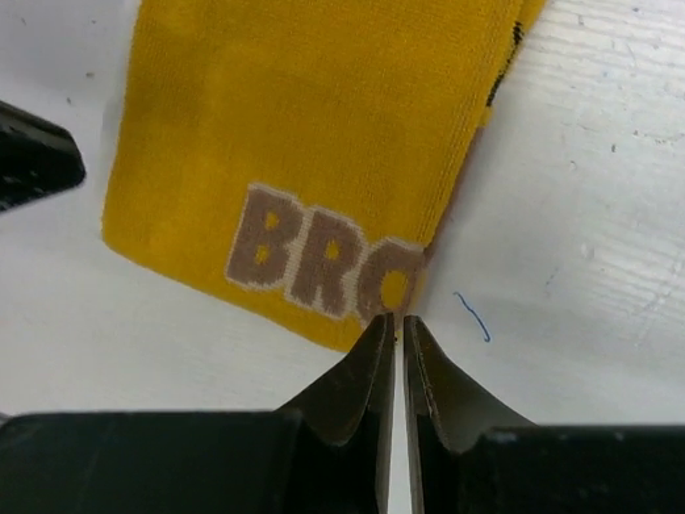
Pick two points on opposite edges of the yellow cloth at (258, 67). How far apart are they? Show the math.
True size ≈ 12.6 cm
Opposite edges: (138, 14), (462, 157)
Size in the image = √((462 - 138)² + (157 - 14)²) = 354 px
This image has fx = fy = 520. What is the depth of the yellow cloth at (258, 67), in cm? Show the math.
Depth = focal length · true size / size in the image = 520 · 12.6 / 354 = 18.5 cm
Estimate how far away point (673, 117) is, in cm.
16.5
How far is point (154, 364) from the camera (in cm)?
24.3
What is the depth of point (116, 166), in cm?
20.3
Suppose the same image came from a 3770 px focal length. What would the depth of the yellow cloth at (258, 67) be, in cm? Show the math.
Depth = focal length · true size / size in the image = 3770 · 12.6 / 354 = 134.2 cm
